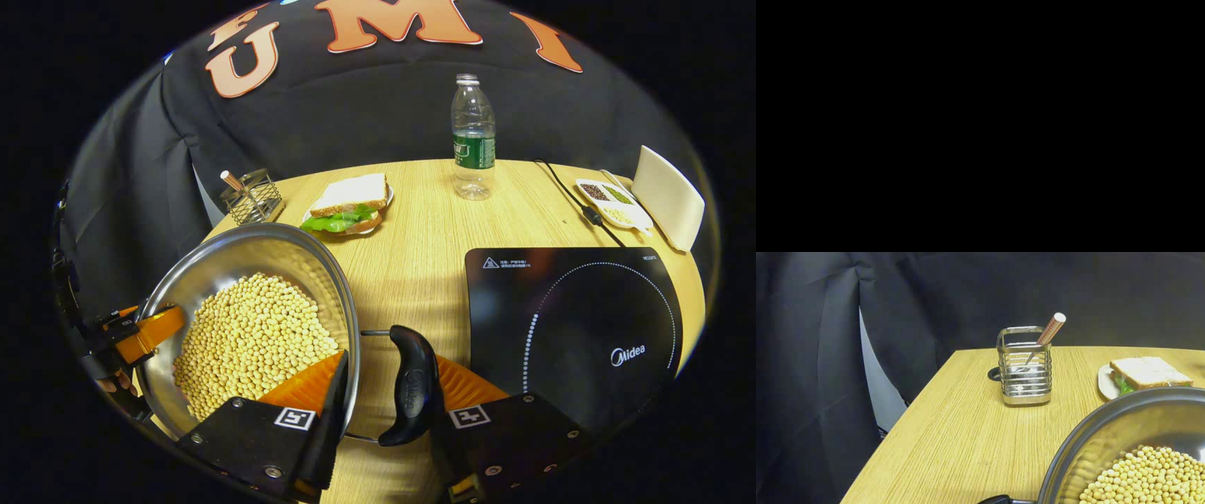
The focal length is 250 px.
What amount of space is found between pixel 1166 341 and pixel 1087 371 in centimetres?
28.3

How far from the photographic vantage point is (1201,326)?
1.225 feet

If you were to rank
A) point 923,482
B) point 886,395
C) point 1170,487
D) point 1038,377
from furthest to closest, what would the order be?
point 886,395 → point 1038,377 → point 923,482 → point 1170,487

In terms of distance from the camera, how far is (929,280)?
494 mm

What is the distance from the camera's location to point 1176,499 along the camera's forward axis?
116 millimetres

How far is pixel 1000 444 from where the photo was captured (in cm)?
24.9

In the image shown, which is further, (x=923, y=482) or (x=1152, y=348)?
(x=1152, y=348)

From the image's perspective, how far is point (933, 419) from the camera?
1.013ft

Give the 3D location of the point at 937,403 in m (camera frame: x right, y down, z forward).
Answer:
(-0.064, 0.041, 0.344)

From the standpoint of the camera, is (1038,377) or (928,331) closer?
(1038,377)

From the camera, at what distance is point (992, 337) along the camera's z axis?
0.542 metres

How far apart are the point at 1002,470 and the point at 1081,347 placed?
384 millimetres

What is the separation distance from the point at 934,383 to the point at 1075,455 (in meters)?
0.310

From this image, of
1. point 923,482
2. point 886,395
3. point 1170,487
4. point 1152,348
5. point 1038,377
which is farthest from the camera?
point 886,395

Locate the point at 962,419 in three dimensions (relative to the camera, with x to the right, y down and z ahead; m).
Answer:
(-0.023, 0.059, 0.300)

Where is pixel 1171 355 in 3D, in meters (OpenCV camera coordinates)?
(0.424, -0.070, 0.406)

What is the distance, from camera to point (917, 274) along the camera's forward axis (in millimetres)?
494

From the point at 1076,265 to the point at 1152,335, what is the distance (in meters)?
0.258

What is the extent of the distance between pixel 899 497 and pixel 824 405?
1.294 ft

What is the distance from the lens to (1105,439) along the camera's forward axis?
15.9 centimetres

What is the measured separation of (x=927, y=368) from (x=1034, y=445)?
1.365 ft

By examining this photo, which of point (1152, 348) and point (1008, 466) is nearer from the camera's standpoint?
point (1008, 466)

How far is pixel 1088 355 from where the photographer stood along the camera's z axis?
44.0cm
